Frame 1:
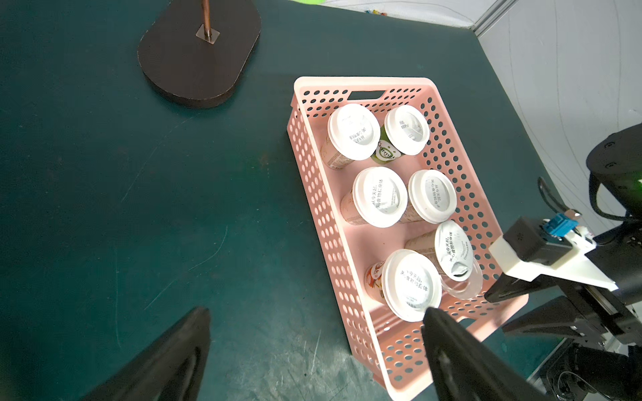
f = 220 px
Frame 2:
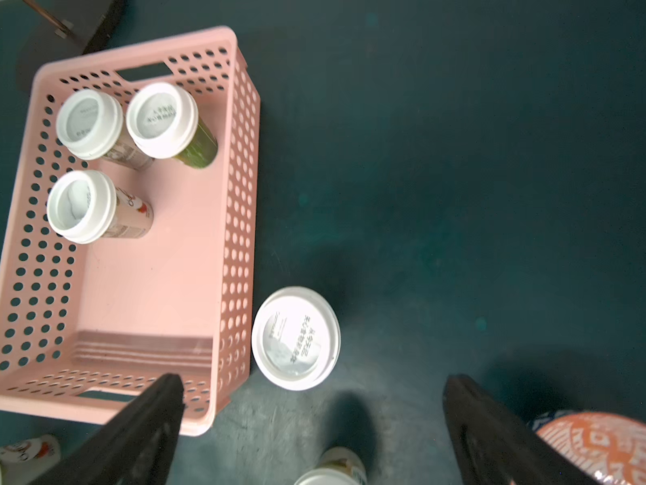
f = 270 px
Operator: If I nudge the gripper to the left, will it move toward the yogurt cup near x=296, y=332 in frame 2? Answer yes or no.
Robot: yes
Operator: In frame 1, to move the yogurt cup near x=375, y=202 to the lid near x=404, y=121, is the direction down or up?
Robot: up
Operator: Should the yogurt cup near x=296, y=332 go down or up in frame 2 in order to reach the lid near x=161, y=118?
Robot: up
